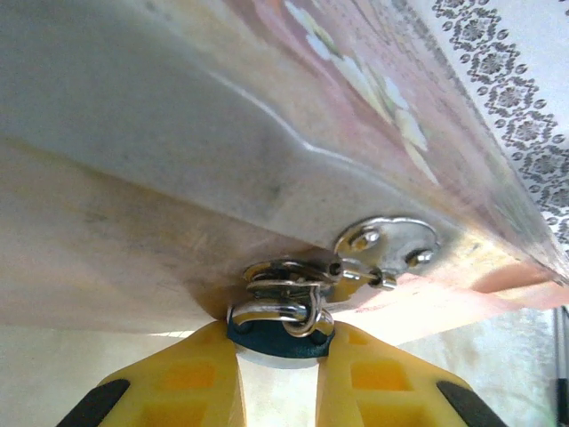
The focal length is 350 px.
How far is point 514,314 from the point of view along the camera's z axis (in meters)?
0.398

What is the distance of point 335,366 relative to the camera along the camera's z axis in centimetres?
6.9

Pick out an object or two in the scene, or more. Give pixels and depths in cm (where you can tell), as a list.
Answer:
- metal hasp (386,242)
- padlock (279,338): 8.1 cm
- pink box (364,62)

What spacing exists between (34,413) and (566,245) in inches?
27.59

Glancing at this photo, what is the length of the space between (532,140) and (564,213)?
0.127 metres

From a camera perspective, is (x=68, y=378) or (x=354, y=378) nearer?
(x=354, y=378)

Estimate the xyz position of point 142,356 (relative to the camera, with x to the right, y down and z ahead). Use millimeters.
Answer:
(-46, 47, 117)

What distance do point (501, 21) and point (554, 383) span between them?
1.636 ft

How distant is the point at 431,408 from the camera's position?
0.056m

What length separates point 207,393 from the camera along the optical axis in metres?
0.061

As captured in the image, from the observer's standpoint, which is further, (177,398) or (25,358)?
(25,358)

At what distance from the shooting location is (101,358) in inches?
4.28

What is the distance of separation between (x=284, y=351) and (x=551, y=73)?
2.056 ft

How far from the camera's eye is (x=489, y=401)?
10.92 inches

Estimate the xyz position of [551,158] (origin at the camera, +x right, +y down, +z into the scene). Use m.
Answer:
(0.420, -0.089, 0.532)

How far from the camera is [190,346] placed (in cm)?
7.7

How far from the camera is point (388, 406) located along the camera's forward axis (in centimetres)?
5.9

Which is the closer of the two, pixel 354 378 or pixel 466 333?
pixel 354 378
